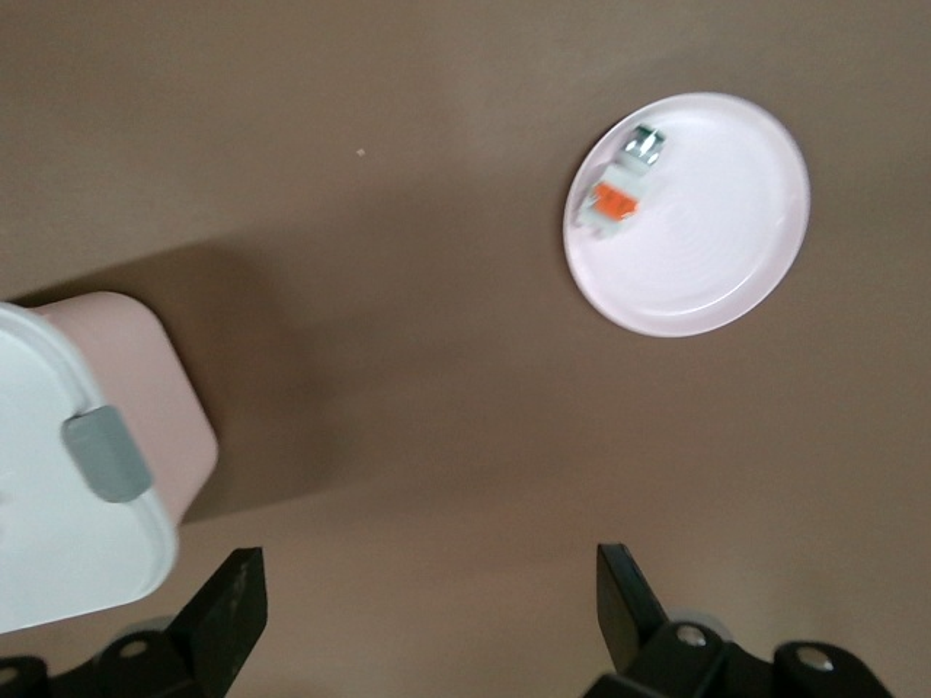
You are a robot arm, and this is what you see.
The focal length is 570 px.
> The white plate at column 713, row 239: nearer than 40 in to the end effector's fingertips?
yes
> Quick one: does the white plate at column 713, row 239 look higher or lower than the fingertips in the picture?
higher
